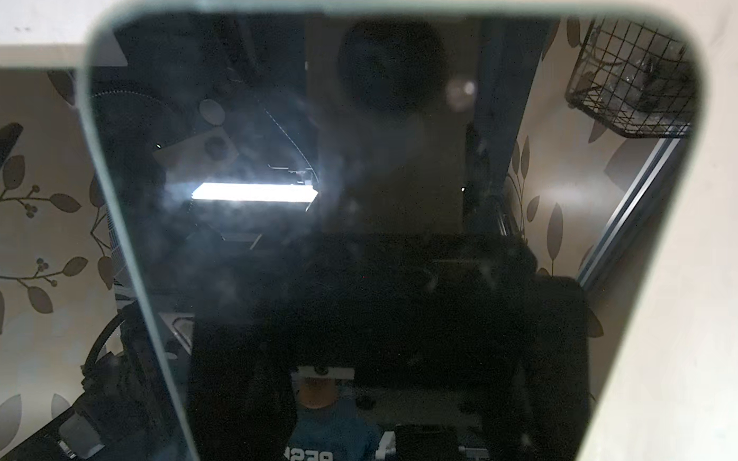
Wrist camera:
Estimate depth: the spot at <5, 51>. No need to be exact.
Roughly 4 inches.
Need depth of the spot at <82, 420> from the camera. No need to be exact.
Approximately 4 inches.
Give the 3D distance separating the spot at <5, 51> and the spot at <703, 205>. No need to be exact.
~7 inches
